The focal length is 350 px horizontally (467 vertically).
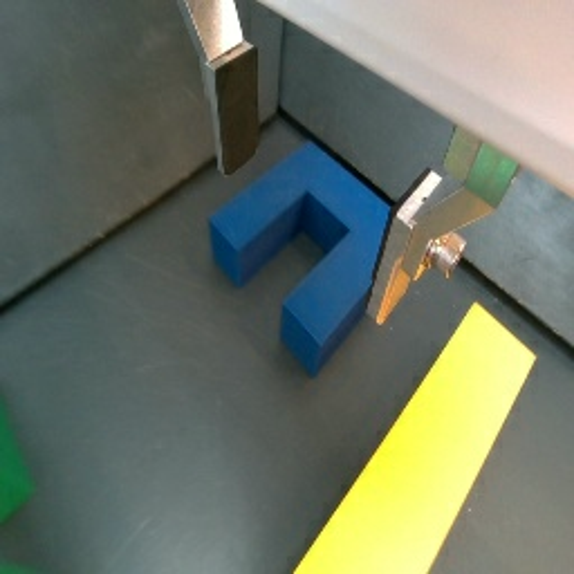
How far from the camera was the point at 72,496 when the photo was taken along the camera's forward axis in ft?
0.584

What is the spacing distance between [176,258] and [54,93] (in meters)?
0.111

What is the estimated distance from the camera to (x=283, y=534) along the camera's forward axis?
175 millimetres

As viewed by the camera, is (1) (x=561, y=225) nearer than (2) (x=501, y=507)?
No

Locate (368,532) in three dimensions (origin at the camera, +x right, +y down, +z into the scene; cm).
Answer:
(3.7, 7.5, 14.4)

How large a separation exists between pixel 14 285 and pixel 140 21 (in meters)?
0.164

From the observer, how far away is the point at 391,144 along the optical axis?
0.285m

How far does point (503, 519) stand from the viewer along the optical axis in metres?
0.184

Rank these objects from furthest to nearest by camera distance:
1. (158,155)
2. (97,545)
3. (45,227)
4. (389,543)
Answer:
(158,155) > (45,227) > (97,545) > (389,543)

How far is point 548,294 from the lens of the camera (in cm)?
23.4

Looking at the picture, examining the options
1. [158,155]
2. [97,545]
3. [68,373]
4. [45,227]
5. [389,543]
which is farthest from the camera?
[158,155]

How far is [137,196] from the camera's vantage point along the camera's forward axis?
0.261 m

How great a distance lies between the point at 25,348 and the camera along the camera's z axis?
0.702 ft

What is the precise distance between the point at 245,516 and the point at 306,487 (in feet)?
0.110

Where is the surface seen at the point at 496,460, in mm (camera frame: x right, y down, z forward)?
(123, 73, 198)

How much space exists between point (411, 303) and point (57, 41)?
0.889ft

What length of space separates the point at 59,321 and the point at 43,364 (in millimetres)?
23

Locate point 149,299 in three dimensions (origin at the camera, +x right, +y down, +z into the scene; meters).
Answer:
(-0.088, 0.005, 0.235)

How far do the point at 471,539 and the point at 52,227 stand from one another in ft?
0.939

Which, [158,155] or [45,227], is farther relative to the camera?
[158,155]

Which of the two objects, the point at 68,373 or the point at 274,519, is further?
the point at 68,373

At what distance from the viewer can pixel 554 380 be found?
224 mm

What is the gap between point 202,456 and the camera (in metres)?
0.191
